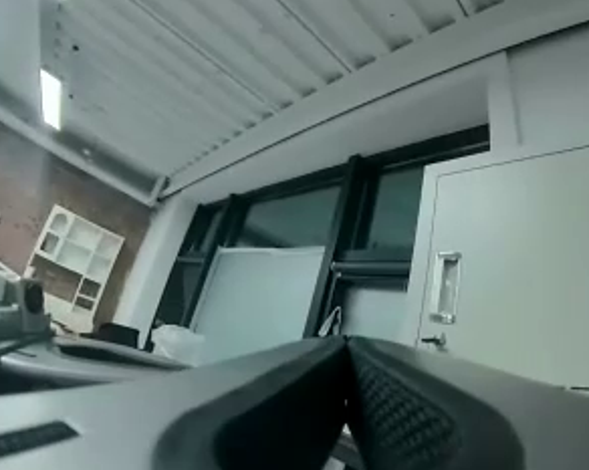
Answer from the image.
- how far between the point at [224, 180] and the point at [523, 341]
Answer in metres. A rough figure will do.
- That's roughly 2.9 m.
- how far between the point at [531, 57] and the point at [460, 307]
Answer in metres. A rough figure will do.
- That's roughly 1.2 m.
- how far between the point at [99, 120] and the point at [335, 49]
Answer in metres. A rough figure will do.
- That's roughly 3.0 m.
